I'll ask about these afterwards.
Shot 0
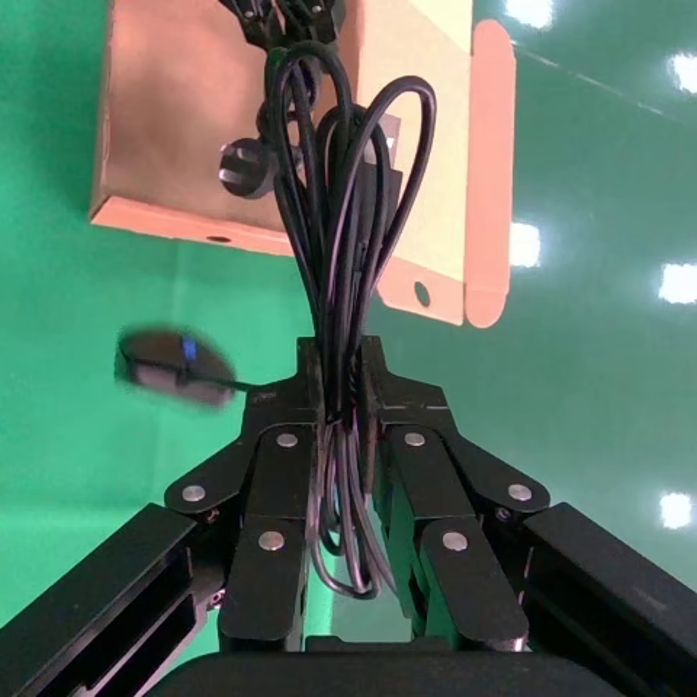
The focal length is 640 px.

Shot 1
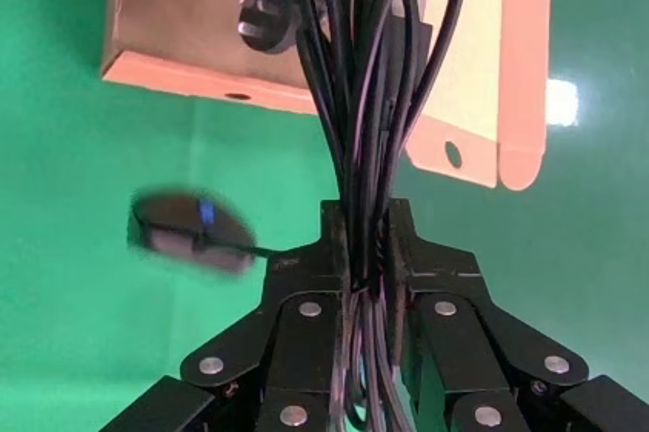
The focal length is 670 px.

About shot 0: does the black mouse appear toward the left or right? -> left
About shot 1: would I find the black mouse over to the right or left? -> left
